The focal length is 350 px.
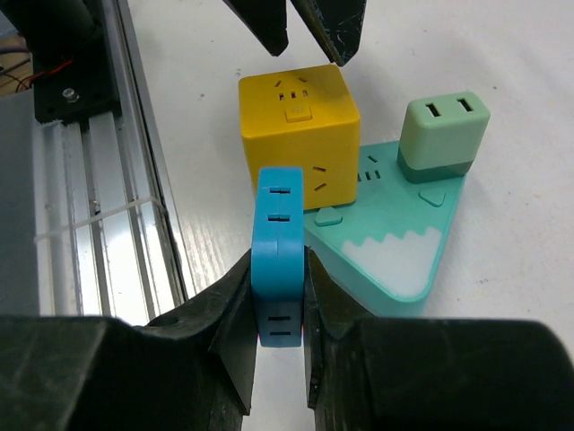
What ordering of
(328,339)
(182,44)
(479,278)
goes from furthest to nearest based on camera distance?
1. (182,44)
2. (479,278)
3. (328,339)

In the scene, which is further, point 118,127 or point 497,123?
point 118,127

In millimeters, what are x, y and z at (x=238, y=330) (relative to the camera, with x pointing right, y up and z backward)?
(-11, -23, -68)

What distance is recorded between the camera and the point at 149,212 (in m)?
0.263

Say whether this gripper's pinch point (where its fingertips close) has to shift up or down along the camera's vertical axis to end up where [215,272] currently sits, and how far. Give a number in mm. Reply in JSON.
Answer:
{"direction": "down", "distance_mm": 22}

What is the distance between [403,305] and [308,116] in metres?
0.105

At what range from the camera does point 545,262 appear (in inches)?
8.97

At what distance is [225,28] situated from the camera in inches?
13.99

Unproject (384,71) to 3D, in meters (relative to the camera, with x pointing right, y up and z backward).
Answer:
(0.080, 0.127, -0.313)

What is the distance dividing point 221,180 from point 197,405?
240mm

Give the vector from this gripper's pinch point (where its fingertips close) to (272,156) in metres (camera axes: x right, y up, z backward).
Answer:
(-0.006, 0.047, -0.028)

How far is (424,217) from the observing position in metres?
0.203

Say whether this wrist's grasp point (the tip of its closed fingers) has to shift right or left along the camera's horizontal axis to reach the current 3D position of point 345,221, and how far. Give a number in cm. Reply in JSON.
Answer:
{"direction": "right", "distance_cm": 3.5}

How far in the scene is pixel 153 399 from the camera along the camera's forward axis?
31 mm

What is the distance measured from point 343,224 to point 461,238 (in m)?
0.093

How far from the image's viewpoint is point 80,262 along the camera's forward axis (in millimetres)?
248

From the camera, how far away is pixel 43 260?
249 millimetres

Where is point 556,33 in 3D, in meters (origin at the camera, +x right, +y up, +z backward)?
(0.240, 0.164, -0.319)

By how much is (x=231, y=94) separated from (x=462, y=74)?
20.3cm

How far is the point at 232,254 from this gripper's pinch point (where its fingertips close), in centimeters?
10.4

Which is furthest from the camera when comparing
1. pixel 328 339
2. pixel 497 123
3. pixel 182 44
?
pixel 182 44

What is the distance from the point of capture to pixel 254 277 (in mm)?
108

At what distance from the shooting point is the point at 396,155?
0.765 feet

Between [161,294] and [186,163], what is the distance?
4.18 inches

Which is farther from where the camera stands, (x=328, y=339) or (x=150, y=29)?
(x=150, y=29)

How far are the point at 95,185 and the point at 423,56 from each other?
30.4 centimetres

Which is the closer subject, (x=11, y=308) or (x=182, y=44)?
(x=11, y=308)
